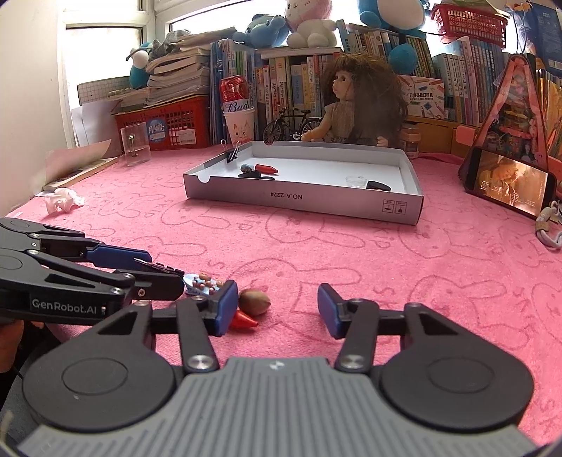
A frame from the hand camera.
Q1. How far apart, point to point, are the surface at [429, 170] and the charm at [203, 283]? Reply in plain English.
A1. ~46.0 centimeters

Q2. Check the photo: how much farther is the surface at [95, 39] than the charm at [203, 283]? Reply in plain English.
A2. The surface at [95, 39] sits 40.0 centimeters further back.

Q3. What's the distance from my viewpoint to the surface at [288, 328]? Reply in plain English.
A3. Estimated at 16.0 centimeters.

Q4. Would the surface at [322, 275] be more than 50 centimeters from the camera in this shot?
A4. no

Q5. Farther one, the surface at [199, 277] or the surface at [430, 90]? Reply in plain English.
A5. Farther: the surface at [430, 90]

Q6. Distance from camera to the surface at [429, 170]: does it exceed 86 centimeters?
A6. no

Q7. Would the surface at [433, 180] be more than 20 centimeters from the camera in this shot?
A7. yes

